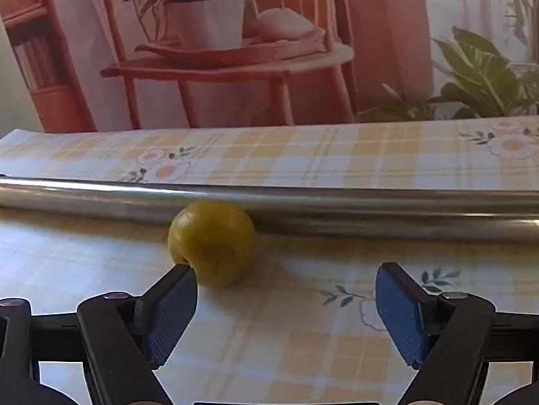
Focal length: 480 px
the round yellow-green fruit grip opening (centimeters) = 4.5
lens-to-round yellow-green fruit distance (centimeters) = 23.8
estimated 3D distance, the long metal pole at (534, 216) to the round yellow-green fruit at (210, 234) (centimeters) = 16.5
